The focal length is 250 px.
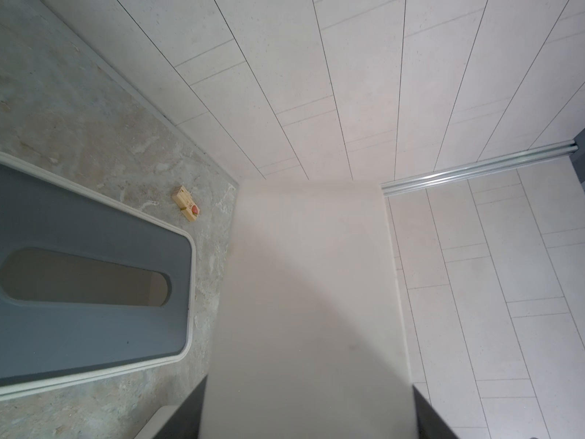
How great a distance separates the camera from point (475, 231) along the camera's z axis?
0.713 meters

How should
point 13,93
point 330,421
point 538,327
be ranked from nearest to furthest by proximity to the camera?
point 330,421 < point 13,93 < point 538,327

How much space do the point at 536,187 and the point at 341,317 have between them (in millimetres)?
963

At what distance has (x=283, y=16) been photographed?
381mm

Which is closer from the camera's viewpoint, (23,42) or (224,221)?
(23,42)

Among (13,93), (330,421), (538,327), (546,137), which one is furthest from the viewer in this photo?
(546,137)

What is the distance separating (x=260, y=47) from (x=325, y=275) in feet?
1.464

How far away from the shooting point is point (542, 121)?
612mm

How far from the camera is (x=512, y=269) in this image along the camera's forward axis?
0.655 metres

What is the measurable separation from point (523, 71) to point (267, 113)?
20.63 inches

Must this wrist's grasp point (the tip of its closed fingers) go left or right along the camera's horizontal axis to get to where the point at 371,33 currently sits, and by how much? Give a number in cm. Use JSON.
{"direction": "right", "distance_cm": 12.5}

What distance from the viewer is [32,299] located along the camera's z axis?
14.8 centimetres

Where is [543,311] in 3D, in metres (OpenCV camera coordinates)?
(0.665, 0.228, 0.604)

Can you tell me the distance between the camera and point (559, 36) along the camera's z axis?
1.405ft

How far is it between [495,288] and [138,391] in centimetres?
84.6

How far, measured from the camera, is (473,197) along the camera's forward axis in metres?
0.744

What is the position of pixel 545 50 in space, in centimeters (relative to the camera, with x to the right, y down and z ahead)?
(47.4, -29.4, 45.0)

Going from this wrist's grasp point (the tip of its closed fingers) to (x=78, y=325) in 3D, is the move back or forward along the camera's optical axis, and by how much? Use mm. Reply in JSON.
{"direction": "forward", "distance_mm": 73}

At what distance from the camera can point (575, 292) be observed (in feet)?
1.960

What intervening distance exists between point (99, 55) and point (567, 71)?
86.2cm

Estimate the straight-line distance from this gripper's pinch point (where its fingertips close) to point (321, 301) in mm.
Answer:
39

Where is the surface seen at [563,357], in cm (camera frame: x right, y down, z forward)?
(67.9, 32.2, 56.4)

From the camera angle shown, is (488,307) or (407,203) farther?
(407,203)

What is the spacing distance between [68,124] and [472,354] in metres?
0.939

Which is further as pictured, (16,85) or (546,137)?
(546,137)

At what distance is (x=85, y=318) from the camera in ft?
0.558

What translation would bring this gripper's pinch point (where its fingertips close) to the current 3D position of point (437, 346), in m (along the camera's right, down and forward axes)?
(0.403, 0.279, 0.559)
